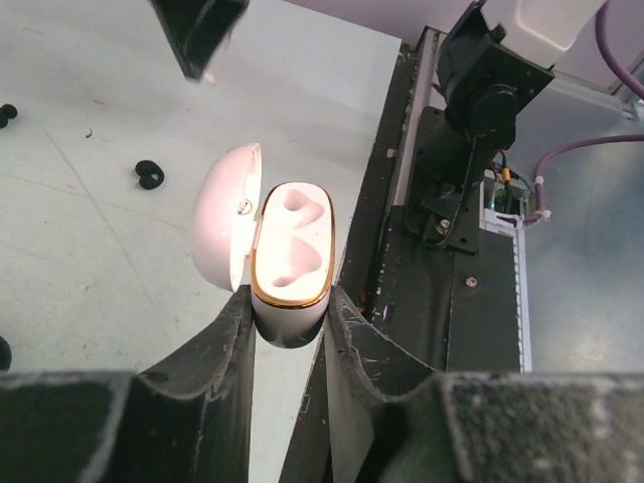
Would you say the surface at (403, 242) is behind the surface at (587, 206), depth-wise, from the camera's view? Reply YES or NO. NO
depth of the surface at (464, 285)
[centimetres] Round it. Write numbers in words. thirty-seven centimetres
From where this photo was taken, how far away is the surface at (276, 68)? [centimetres] Round it. Write numbers in words. fifty centimetres
Is the surface at (152, 166) at less than 50 centimetres from the camera? Reply YES or NO. YES
